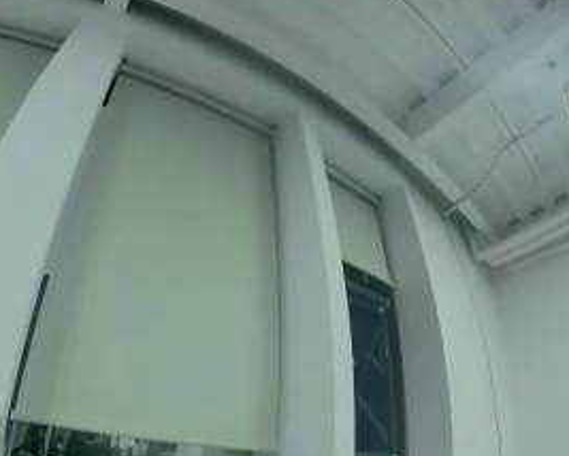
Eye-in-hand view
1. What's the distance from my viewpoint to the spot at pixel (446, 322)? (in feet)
5.5
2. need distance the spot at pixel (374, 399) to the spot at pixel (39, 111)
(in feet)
6.0
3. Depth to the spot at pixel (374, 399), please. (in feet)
5.1
